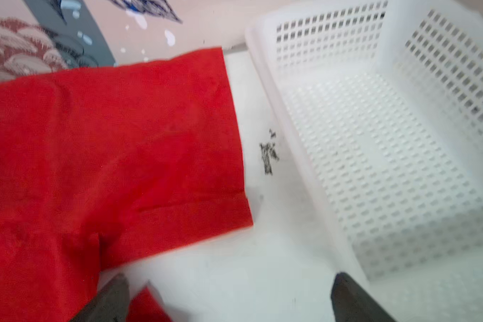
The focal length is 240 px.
the cloth at (60, 175) horizontal side vs hand ... Left
fingertip-to-white perforated basket at (426, 117) distance ... 37.6 centimeters
forward reach from the gripper tips to the cloth at (60, 175) ... 21.9 centimeters
